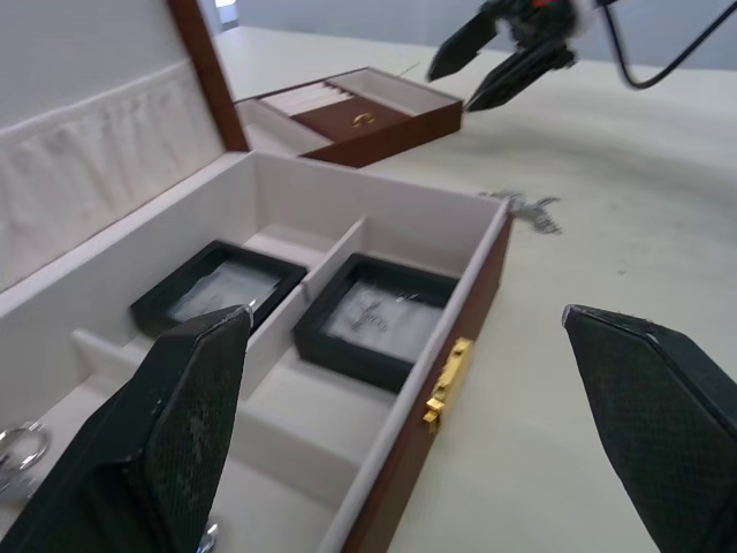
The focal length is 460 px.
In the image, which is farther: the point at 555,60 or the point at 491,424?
the point at 555,60

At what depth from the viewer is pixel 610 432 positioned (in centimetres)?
8.2

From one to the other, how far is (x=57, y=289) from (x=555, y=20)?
362 mm

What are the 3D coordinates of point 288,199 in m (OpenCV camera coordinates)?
(-0.051, -0.048, 0.286)

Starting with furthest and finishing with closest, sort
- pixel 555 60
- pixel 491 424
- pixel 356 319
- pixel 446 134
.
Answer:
pixel 446 134 > pixel 555 60 > pixel 356 319 > pixel 491 424

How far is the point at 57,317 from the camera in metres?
0.204

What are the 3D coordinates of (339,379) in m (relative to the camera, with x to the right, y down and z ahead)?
(-0.014, 0.048, 0.213)

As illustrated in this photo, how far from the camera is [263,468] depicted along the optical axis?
173mm

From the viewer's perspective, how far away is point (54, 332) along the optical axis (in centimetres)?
20.3

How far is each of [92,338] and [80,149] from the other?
98 millimetres

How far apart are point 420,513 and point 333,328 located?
0.096 metres

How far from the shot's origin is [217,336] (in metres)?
0.081

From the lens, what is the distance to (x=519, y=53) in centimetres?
35.8

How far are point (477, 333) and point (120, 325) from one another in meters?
0.181

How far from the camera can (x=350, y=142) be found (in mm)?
375

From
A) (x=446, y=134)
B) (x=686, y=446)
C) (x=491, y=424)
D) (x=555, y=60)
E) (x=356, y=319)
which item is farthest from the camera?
(x=446, y=134)

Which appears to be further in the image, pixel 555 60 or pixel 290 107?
pixel 290 107

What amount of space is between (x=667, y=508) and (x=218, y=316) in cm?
8.2

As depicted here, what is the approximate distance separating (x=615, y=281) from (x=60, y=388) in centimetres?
29.2

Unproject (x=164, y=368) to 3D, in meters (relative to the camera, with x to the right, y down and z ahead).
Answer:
(-0.031, 0.014, 0.068)

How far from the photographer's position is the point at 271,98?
462 millimetres

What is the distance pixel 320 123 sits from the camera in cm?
39.8

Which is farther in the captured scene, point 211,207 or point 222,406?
point 211,207
